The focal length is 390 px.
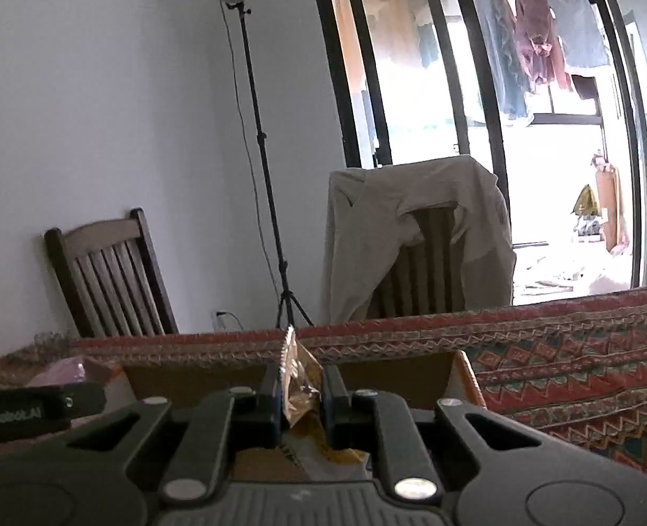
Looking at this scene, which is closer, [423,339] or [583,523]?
[583,523]

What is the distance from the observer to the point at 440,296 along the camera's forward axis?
1087 millimetres

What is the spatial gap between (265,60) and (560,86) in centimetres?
250.0

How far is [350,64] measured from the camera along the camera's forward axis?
1804mm

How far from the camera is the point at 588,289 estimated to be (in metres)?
2.206

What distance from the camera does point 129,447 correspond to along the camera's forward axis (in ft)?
0.202

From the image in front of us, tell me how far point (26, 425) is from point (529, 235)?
374.5 centimetres

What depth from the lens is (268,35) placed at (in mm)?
1700

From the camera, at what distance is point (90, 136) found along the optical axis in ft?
3.025

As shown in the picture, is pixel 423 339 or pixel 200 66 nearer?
pixel 423 339

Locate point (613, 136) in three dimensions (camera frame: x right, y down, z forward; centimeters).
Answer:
(276.9, -122.6, 282.7)

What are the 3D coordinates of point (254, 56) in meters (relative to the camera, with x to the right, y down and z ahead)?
(-0.323, -1.018, 1.717)

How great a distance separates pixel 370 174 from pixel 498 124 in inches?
42.50

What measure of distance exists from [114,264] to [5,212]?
36.9 cm

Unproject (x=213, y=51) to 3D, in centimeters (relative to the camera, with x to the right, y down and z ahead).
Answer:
(-53.9, -107.2, 171.7)

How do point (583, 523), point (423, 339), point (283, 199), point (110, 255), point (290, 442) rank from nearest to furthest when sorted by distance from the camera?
1. point (583, 523)
2. point (290, 442)
3. point (423, 339)
4. point (110, 255)
5. point (283, 199)

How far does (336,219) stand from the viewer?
3.638 feet

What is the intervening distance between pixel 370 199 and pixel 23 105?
94.9 cm

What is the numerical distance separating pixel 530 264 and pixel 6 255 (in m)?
3.466

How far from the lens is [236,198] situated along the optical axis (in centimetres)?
186.4

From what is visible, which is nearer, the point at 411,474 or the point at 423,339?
the point at 411,474

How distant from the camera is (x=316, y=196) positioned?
184.2cm

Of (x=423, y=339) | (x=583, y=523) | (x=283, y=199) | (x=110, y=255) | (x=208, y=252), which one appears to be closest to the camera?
(x=583, y=523)
